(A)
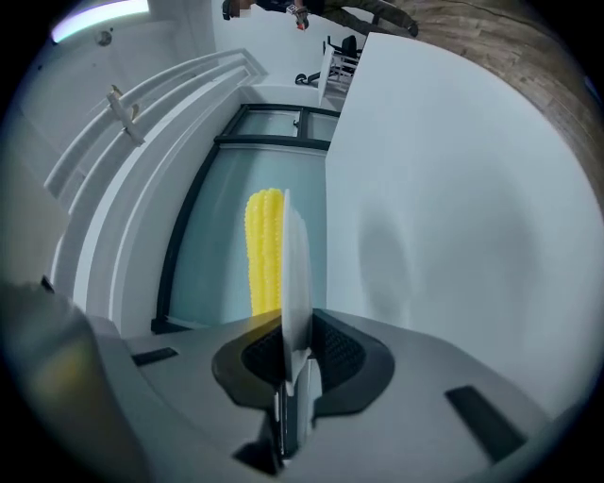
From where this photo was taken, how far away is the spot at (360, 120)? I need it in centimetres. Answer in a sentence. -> The spot at (360, 120) sits 30.3 centimetres from the camera.
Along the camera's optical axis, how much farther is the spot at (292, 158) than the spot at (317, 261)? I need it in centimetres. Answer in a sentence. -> The front-to-back separation from the spot at (317, 261) back to the spot at (292, 158) is 24.6 centimetres.
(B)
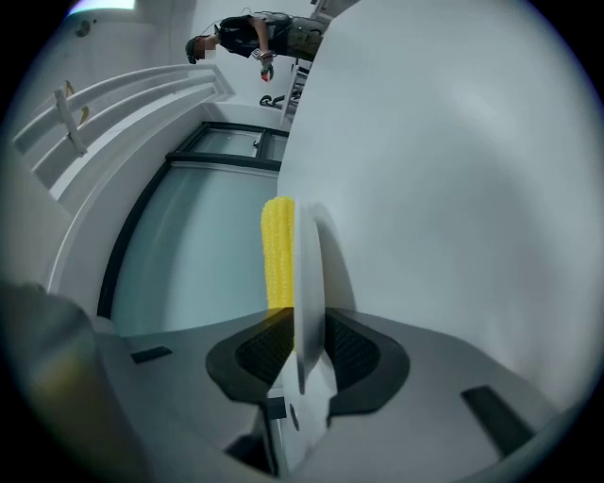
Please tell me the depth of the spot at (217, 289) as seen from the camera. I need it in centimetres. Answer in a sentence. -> The range from the camera to the spot at (217, 289) is 65.2 centimetres.
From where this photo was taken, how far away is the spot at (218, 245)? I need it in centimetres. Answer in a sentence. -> From the lens, the spot at (218, 245) is about 75.9 centimetres away.
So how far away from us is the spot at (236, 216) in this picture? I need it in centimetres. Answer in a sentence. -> The distance between the lens and the spot at (236, 216) is 88.8 centimetres.
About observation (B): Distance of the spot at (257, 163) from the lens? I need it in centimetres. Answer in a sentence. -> The distance between the lens and the spot at (257, 163) is 107.0 centimetres.
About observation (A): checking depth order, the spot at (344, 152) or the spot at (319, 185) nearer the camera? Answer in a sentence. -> For the spot at (344, 152) versus the spot at (319, 185), closer to the camera is the spot at (344, 152).
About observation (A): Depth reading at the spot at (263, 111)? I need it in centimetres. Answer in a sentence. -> The camera is separated from the spot at (263, 111) by 138.0 centimetres.
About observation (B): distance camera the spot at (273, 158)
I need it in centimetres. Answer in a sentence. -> The camera sees the spot at (273, 158) at a depth of 130.3 centimetres.
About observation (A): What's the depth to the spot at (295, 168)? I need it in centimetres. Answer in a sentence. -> The camera sees the spot at (295, 168) at a depth of 114.1 centimetres.
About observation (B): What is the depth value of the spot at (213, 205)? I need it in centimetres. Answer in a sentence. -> The spot at (213, 205) is at a depth of 86.5 centimetres.
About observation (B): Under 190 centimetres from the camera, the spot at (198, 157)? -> Yes
